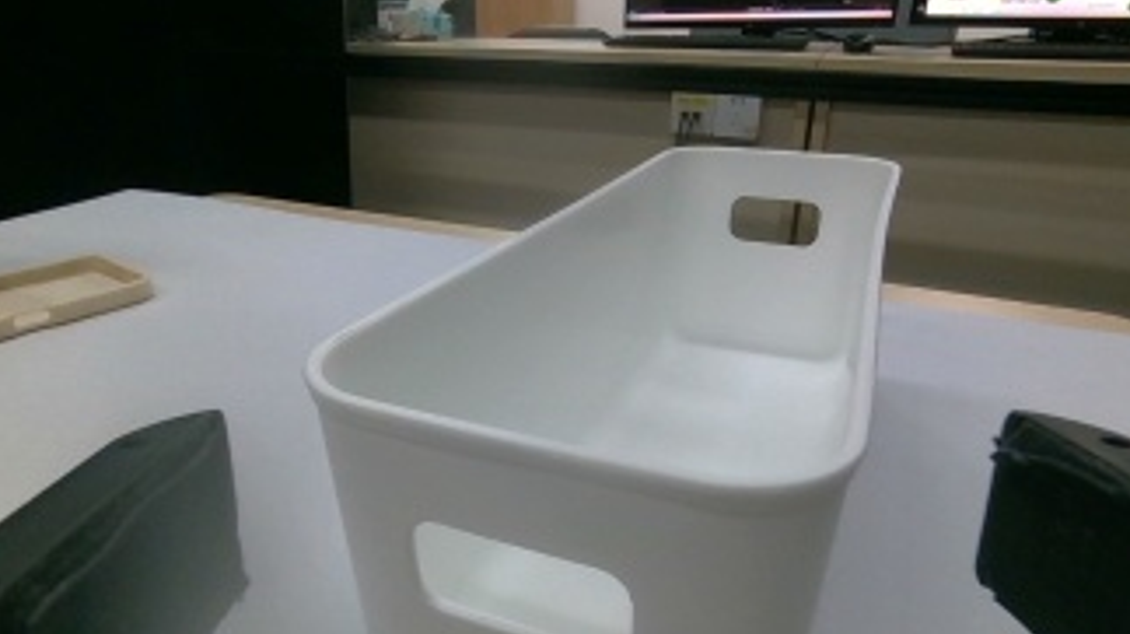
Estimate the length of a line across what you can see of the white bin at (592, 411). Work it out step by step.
Actual size ≈ 8.5 cm
Opposite edges: (325, 434), (839, 496)
Apparent size = sqrt((839 - 325)^2 + (496 - 434)^2) = 518 px
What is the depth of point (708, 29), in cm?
173.1
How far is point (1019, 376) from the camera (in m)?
0.363
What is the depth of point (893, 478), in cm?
29.0
